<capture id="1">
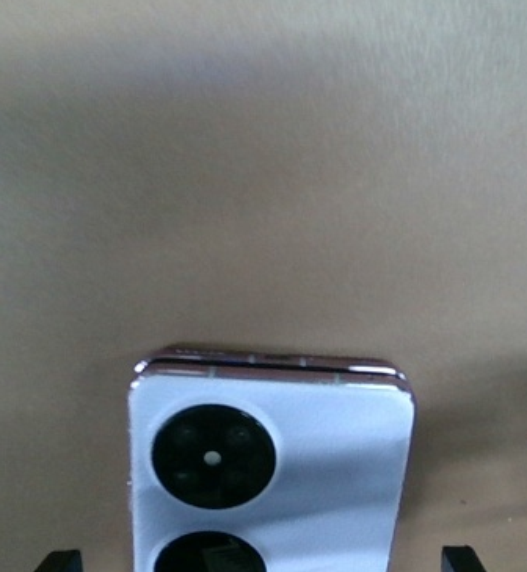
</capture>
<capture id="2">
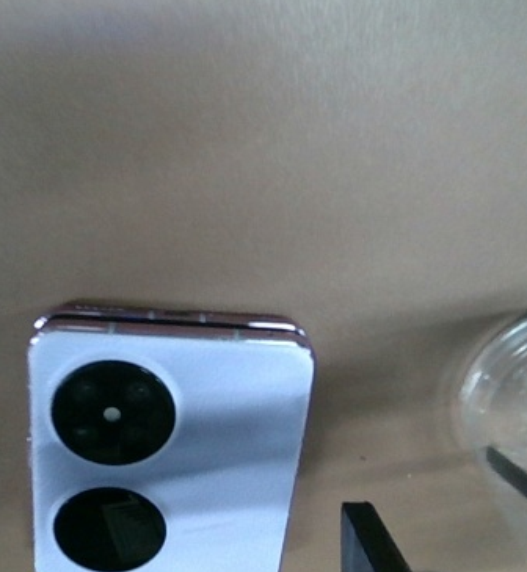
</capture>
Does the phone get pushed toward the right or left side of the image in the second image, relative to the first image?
left

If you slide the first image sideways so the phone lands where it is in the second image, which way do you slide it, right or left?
left

